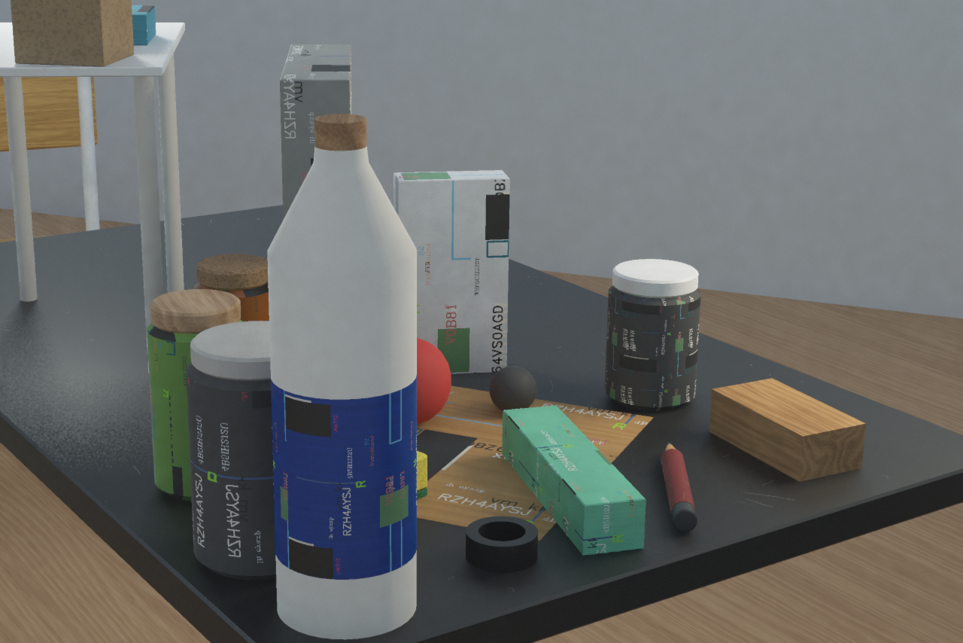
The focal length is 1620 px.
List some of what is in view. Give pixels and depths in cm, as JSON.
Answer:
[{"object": "block", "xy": [787, 429], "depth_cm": 123.4}, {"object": "marker", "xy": [678, 489], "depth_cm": 116.8}]

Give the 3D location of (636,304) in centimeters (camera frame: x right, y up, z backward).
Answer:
(12.8, 1.4, -134.1)

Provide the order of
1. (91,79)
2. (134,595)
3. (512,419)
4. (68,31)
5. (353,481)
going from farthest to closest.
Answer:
(91,79) > (134,595) > (68,31) > (512,419) > (353,481)

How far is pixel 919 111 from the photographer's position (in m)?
4.348

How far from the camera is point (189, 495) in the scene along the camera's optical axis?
46.14 inches

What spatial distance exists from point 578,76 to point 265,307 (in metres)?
3.490

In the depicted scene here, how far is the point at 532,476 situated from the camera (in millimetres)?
1199

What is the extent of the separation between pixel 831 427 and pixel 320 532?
0.455 m

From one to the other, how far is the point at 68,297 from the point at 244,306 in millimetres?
471

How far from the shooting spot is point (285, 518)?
0.979 m

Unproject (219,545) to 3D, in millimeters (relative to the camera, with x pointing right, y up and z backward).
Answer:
(-170, -145, -1052)

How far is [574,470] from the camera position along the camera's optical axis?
114.5cm

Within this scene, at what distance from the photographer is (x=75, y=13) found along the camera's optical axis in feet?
4.355

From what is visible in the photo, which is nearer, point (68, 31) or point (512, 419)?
point (512, 419)

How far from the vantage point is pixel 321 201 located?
0.925 metres

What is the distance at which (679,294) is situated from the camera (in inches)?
52.82

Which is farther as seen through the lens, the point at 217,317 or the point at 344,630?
the point at 217,317

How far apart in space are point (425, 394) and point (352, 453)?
348mm
